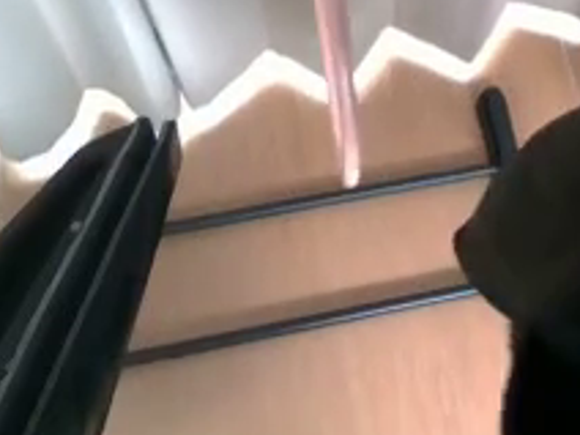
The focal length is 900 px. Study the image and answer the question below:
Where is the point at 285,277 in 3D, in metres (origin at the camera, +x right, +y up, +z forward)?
(-0.002, -0.080, 1.212)

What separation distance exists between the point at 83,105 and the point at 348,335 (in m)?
0.472

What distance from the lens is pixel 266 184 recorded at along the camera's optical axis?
124.7 centimetres

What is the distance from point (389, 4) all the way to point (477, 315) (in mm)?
425

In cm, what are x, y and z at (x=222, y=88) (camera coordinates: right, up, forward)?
(-8.6, 17.3, 121.6)

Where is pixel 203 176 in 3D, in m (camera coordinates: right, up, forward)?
(-0.114, 0.057, 1.259)

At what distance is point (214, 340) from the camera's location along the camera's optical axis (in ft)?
3.896

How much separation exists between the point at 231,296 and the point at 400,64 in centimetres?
40.9

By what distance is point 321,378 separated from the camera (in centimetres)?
116.7

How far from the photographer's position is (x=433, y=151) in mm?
1240

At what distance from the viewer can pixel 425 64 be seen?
1271 millimetres

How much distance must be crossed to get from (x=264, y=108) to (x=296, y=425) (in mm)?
439

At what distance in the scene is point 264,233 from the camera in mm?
1233

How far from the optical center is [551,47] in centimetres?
126.5

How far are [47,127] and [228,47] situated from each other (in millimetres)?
293

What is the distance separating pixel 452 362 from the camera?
1159mm

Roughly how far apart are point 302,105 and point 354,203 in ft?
0.533

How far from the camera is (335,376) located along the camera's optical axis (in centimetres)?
116.7
